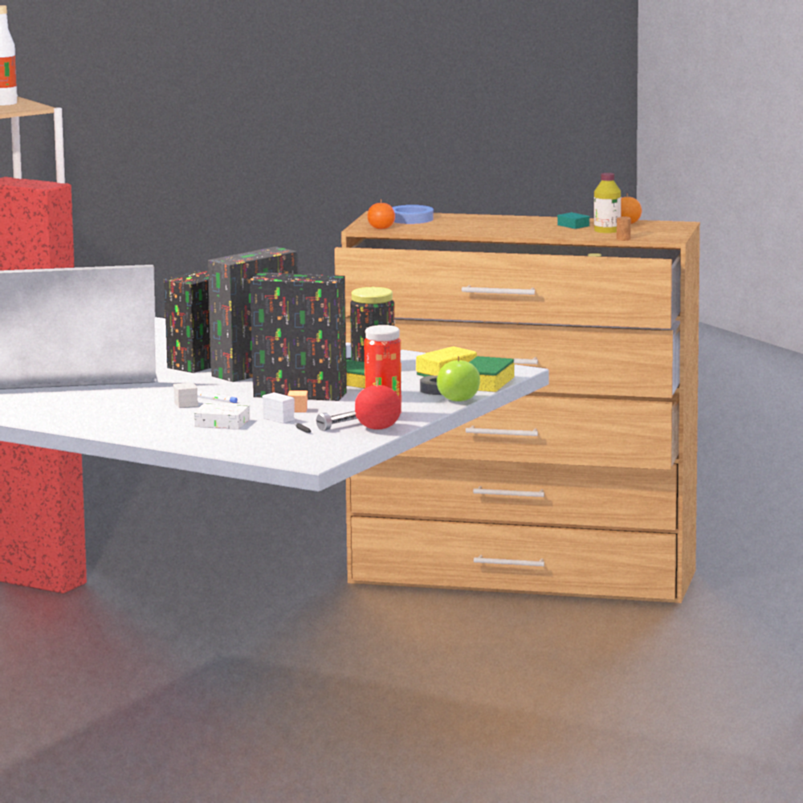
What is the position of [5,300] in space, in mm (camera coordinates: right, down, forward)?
(-701, -178, 5567)

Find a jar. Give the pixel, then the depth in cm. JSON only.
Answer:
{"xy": [383, 358], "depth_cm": 536.9}

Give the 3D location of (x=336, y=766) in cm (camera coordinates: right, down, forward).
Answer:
(-13.2, 73.7, 635.5)

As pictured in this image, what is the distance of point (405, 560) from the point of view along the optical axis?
7446mm

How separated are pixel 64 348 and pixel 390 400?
0.667 m

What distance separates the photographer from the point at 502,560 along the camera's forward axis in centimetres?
735.7

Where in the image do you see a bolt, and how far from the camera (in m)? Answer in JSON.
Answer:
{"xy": [328, 420], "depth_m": 5.322}

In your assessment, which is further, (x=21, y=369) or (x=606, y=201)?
(x=606, y=201)

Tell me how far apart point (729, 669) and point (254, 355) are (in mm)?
1797

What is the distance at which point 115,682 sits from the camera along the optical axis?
6.854 meters

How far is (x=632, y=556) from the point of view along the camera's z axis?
288.10 inches

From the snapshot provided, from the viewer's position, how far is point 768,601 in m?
7.332

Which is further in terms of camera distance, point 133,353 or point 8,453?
point 8,453

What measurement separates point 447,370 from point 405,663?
159.6 centimetres

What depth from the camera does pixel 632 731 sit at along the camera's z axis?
21.416ft

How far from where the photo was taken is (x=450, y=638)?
7.106 m

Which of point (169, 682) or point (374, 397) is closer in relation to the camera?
point (374, 397)

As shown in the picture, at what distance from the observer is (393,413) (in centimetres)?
530.8

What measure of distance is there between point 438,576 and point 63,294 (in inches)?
81.70
